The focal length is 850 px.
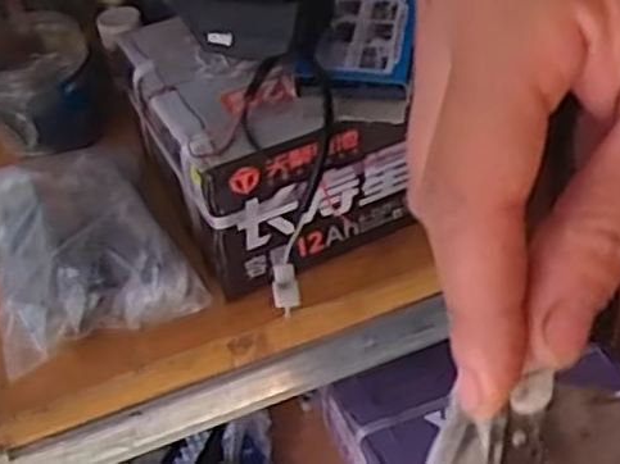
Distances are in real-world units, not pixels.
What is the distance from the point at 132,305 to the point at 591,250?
0.473 metres

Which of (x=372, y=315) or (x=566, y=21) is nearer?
(x=566, y=21)

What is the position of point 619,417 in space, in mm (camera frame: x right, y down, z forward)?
(70, 42, 192)

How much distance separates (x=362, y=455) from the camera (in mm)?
938

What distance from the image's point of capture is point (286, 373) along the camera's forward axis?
0.633 metres

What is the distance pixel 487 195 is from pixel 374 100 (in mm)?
432

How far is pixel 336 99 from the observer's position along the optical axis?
589mm

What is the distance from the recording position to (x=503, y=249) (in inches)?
6.66

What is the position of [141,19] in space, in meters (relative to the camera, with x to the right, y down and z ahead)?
(-0.167, -0.211, 0.844)

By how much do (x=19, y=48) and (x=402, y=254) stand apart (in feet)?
1.374

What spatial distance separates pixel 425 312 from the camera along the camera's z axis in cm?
66.0

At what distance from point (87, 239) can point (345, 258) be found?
0.193 meters

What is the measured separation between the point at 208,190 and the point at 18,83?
266mm

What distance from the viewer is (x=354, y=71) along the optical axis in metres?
0.595

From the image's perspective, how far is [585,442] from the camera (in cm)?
19.0

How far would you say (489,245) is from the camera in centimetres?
16.9

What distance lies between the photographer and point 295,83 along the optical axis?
1.981 feet

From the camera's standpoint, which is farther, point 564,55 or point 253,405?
point 253,405

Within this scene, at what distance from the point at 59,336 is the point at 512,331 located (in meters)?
0.468

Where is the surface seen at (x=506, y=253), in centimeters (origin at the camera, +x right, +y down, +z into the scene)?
(3.9, 0.4, 17.0)
